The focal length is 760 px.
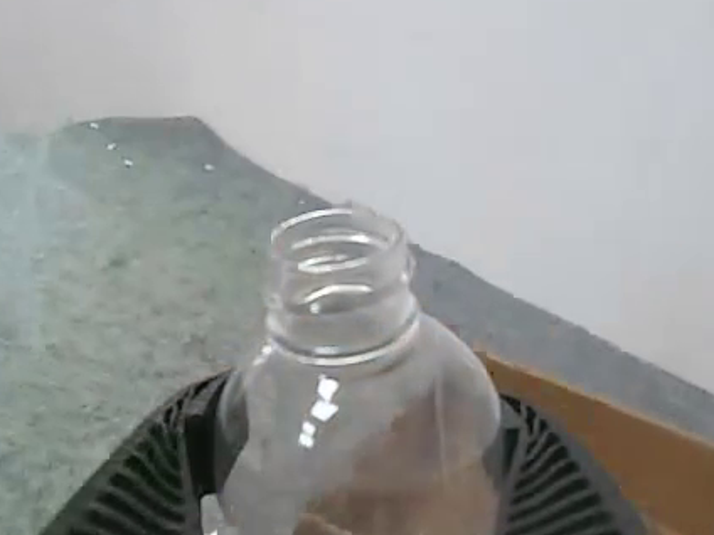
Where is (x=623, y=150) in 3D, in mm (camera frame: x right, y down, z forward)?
(174, -76, 486)

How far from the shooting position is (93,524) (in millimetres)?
92

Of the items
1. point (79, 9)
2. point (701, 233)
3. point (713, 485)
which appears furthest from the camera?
point (79, 9)

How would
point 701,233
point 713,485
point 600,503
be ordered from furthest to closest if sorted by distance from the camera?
point 701,233
point 713,485
point 600,503

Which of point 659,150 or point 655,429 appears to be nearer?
point 655,429

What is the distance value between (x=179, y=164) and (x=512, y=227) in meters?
0.312

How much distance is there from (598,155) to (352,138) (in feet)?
0.719

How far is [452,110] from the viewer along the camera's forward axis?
565mm

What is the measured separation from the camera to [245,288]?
0.512 metres

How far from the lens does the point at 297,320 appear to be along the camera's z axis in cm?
11.0

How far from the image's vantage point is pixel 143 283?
49.8cm

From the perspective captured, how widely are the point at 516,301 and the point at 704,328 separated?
132 mm

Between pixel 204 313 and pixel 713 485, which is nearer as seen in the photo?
pixel 713 485

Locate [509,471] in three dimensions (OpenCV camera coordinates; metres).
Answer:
(0.021, 0.028, 0.104)

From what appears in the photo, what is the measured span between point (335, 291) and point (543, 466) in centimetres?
3.7

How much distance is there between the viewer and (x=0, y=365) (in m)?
0.410

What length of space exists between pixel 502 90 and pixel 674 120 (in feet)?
0.402

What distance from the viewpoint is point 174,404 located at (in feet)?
0.390

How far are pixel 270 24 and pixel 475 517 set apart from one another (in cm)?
61.8

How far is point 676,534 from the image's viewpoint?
359 mm

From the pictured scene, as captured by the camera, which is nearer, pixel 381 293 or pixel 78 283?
pixel 381 293

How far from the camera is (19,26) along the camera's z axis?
3.201ft

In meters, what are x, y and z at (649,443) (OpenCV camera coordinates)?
(0.137, 0.082, 0.353)
